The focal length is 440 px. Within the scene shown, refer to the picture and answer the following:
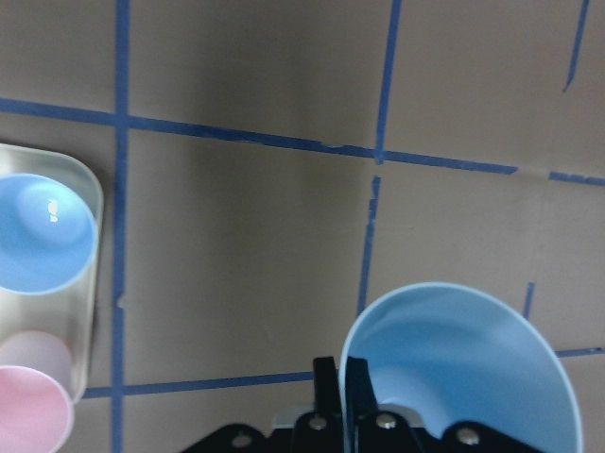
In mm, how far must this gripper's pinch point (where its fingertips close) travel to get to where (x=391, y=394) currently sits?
67

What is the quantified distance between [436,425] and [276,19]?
340mm

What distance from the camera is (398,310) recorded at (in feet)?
0.621

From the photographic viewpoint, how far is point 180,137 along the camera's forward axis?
0.377 meters

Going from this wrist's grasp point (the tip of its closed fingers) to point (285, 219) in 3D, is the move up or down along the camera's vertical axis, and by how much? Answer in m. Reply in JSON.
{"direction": "up", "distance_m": 0.066}

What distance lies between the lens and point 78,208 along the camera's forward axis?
0.349 m

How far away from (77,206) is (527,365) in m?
0.329

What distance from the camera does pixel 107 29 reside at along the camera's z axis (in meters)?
0.341

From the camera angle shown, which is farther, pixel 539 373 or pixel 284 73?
pixel 284 73

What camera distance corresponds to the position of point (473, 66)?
465 mm

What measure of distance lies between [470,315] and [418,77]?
32.6 centimetres

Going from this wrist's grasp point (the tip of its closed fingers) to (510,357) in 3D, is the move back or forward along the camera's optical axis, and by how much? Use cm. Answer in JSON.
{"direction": "forward", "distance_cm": 2.1}

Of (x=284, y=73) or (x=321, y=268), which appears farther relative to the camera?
(x=321, y=268)

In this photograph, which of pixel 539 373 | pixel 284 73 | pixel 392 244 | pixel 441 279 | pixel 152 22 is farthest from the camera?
pixel 441 279

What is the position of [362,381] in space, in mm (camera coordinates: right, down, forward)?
(18, 49, 139)

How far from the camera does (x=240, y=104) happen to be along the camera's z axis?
0.389 m

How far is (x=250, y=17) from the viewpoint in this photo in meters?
0.377

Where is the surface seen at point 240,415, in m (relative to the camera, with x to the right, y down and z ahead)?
(-0.066, 0.193, 0.450)

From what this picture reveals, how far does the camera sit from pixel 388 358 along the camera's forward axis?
0.215 m

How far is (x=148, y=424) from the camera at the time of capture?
0.418 m

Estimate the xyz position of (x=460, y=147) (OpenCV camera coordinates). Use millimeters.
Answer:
(171, -89, 481)

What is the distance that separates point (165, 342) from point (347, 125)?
0.882 feet

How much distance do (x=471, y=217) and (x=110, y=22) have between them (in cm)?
40.8

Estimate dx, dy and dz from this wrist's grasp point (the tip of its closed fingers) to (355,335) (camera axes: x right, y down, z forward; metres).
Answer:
(0.007, -0.017, 0.005)

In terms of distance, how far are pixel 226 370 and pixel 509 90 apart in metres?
0.429

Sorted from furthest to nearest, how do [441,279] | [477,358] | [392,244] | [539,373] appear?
[441,279] → [392,244] → [477,358] → [539,373]
